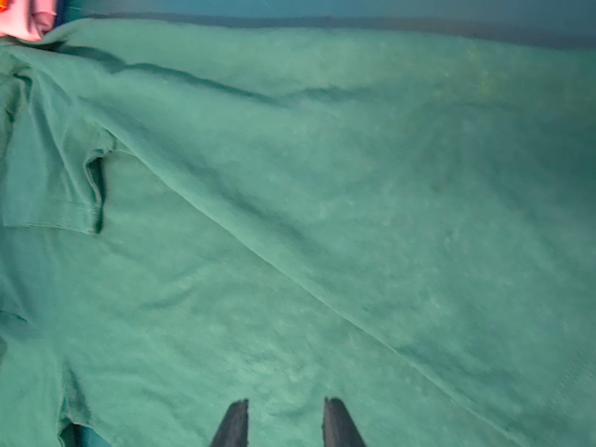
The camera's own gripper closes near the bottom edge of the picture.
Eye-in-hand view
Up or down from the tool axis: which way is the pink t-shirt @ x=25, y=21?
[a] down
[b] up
[b]
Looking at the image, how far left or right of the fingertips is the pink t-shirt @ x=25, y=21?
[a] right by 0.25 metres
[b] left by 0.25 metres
[b]
